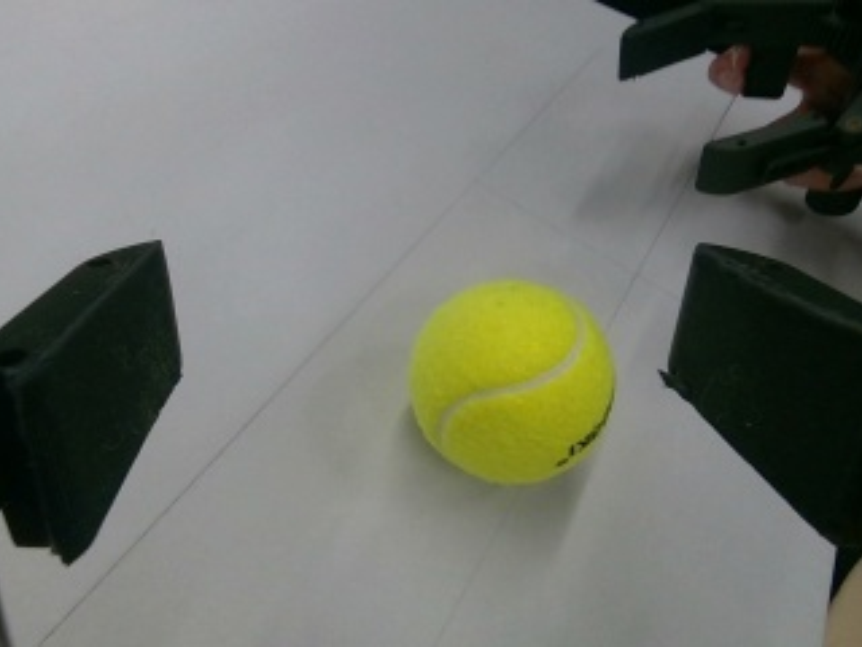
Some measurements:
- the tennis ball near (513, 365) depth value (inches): 7
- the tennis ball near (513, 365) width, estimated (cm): 6
